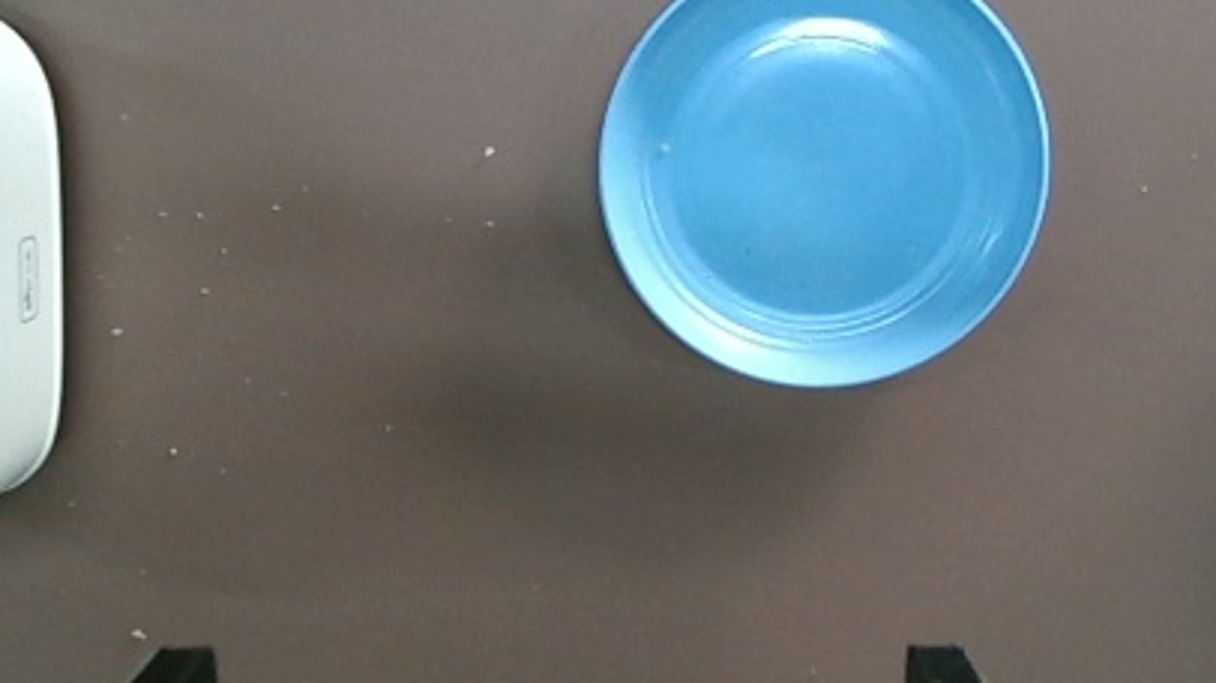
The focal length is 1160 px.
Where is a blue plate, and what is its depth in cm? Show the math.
Position in the image: (825, 130)
Edges: (600, 164), (1046, 164)
Apparent size = 1046 − 600 = 446 px
Physical size ≈ 19.7 cm
Distance from the camera = focal length × physical size / apparent size = 1160 × 19.7 / 446 = 51.2 cm
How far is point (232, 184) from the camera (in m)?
0.541
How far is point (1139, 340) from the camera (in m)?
0.552
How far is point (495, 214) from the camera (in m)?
0.543
